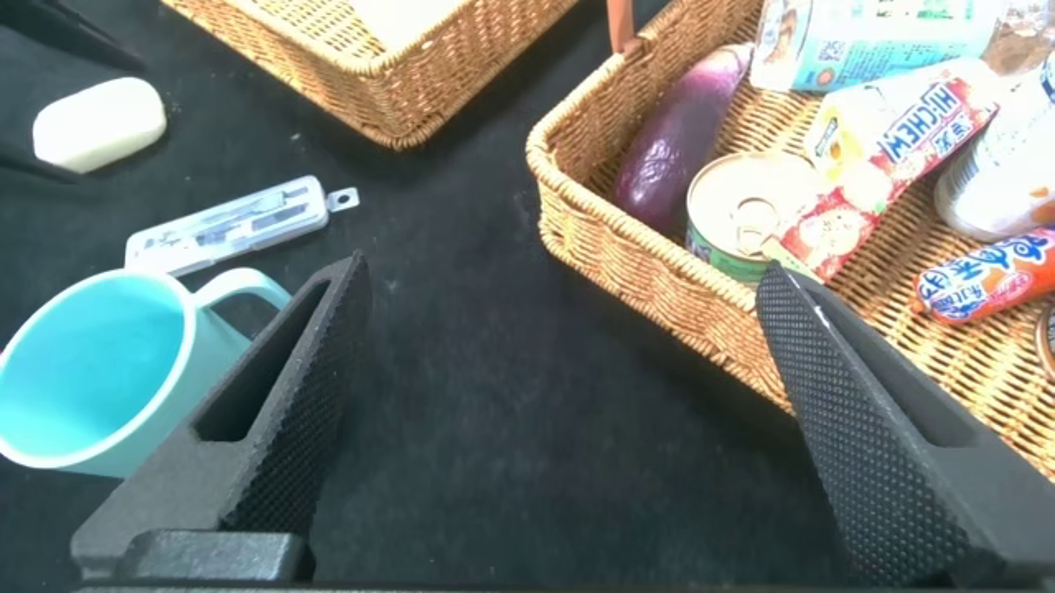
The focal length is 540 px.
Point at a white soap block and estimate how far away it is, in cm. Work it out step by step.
Pixel: (101, 124)
Edges: (84, 91), (112, 160)
Size in pixels = sqrt((112 - 84)^2 + (160 - 91)^2) = 74 px
True size ≈ 5.6 cm
Depth = focal length * true size / size in pixels = 540 * 5.6 / 74 = 40.9 cm
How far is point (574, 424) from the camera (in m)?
0.261
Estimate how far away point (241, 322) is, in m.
0.311
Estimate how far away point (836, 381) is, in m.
0.094
